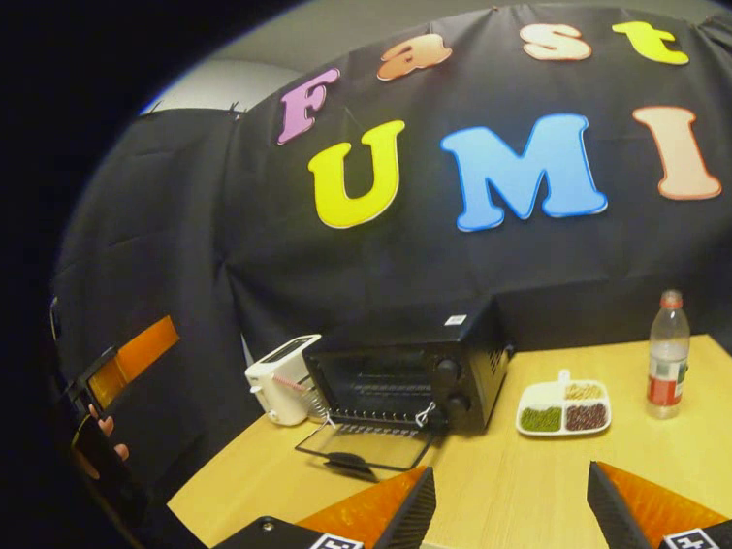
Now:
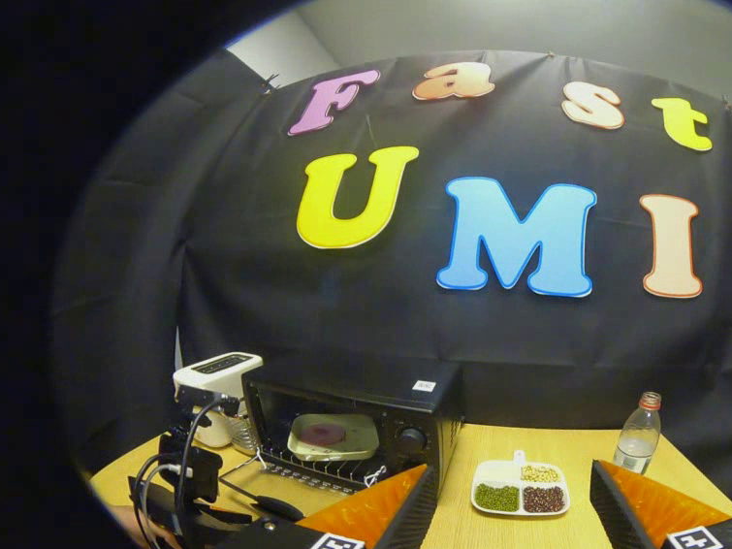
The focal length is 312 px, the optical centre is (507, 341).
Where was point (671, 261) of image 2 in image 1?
[681, 165]
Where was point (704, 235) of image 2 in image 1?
[708, 137]
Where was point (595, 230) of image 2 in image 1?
[596, 149]
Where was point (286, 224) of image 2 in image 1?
[308, 217]
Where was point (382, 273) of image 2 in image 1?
[407, 232]
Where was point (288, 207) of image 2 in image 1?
[304, 202]
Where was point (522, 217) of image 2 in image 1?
[520, 153]
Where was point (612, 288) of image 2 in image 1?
[627, 199]
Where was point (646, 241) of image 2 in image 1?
[650, 150]
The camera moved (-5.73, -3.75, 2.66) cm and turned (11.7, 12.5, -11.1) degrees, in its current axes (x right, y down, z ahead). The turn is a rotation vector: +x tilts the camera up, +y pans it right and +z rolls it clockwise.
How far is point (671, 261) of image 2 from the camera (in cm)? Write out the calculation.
Match in image 1: (681, 165)
Lens distortion: too large to triangulate
Estimated depth ≈ 62.3 cm
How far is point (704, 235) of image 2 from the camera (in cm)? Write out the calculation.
Match in image 1: (708, 137)
Lens distortion: too large to triangulate
Estimated depth ≈ 61.5 cm
